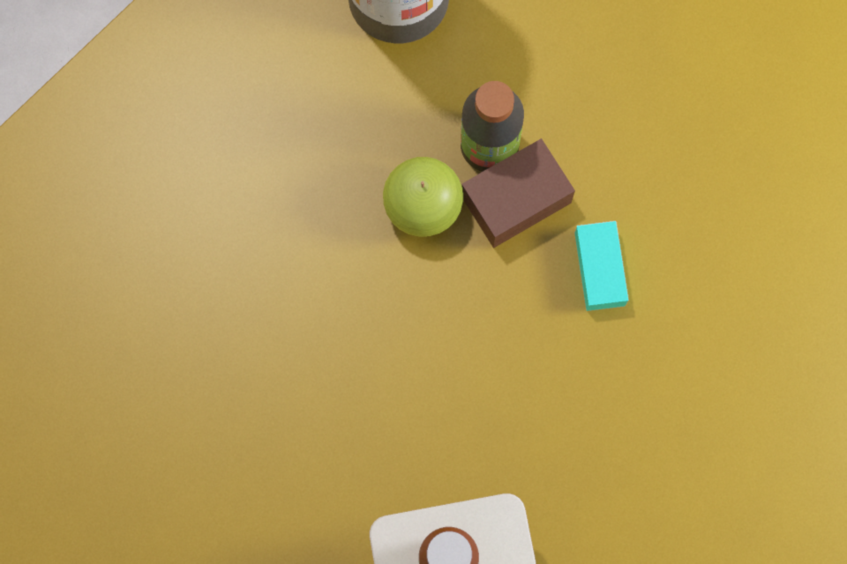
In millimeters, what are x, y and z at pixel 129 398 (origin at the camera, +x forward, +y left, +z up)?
(1269, 241, -96)

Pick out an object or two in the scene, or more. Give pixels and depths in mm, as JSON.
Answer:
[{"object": "bottle", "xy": [490, 125], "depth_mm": 1220}]

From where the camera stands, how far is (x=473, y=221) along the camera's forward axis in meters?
1.302

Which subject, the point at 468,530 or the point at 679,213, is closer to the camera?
the point at 468,530

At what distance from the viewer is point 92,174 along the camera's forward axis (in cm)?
131.3

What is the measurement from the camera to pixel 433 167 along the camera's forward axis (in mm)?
1254

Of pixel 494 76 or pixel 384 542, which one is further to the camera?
pixel 494 76

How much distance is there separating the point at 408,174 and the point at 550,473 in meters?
0.268

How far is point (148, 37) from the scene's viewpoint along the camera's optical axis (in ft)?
4.399

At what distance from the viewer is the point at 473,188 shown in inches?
49.98

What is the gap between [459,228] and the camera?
1300mm

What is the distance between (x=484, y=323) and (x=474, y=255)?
59 millimetres

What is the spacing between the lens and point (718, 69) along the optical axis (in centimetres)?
133.1

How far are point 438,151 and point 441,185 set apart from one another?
0.075m

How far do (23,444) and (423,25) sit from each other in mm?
482

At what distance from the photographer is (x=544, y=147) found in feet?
4.190

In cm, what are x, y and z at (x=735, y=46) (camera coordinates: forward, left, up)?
(133.6, -26.9, 20.4)

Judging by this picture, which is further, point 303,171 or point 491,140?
point 303,171
